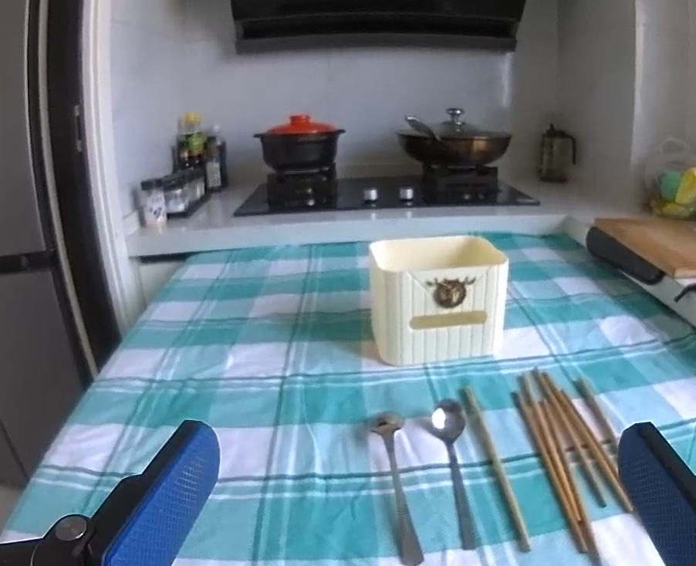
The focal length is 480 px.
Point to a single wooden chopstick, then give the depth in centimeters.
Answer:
(497, 466), 39.9 centimeters

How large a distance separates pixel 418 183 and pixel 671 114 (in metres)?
0.778

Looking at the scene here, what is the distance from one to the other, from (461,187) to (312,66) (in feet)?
2.144

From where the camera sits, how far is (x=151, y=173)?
3.920 ft

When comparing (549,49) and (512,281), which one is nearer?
(512,281)

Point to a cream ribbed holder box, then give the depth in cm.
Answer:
(440, 298), 55.7 cm

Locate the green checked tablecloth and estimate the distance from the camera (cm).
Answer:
(266,381), 56.8 cm

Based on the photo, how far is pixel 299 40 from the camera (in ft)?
4.429

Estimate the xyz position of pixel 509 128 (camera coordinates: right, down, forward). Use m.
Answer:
(0.544, -0.537, 1.514)

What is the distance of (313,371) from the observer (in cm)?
58.5

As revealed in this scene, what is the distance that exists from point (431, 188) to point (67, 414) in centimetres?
120.5

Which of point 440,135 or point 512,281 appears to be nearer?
point 512,281

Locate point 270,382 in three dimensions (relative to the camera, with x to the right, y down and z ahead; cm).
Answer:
(-9.6, 12.0, 56.8)

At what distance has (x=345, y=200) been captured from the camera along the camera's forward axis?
1210mm

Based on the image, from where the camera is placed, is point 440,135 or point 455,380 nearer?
point 455,380

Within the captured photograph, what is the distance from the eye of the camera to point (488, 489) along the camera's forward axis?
0.380 m

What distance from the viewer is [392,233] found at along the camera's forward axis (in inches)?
41.18

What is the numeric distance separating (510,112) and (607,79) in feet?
1.347

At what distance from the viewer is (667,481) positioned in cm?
7.5

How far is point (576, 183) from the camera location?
1.391 m
